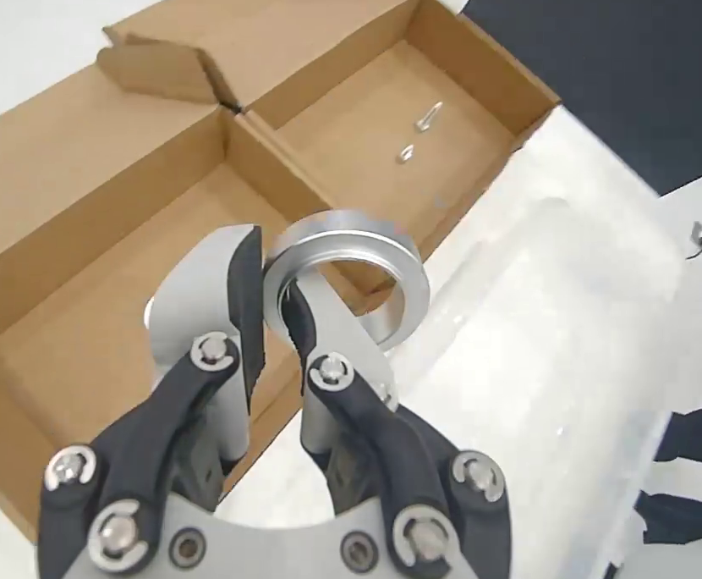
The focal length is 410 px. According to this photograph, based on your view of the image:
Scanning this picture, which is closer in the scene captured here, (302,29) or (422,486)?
(422,486)

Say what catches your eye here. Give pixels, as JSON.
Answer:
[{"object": "shiny metal ring", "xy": [337, 226]}]

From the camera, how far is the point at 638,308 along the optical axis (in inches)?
21.69

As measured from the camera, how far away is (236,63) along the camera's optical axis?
403mm

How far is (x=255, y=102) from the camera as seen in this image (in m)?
0.362

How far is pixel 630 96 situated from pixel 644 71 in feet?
0.228

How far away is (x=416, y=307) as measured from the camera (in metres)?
0.127

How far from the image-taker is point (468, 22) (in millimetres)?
496

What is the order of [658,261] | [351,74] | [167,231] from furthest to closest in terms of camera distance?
[658,261] > [351,74] > [167,231]

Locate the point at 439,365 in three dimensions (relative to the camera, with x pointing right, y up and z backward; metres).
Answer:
(0.085, -0.074, -0.422)

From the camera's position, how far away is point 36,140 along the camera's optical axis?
392 millimetres

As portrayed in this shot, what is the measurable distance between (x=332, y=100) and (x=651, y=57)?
0.909 m

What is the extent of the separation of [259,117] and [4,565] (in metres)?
0.414

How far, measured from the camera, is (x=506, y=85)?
20.50 inches

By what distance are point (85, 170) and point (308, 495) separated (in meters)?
0.330

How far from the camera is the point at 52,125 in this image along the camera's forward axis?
0.402m

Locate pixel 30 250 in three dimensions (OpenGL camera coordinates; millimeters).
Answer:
(-242, 29, -265)

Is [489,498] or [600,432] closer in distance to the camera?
[489,498]
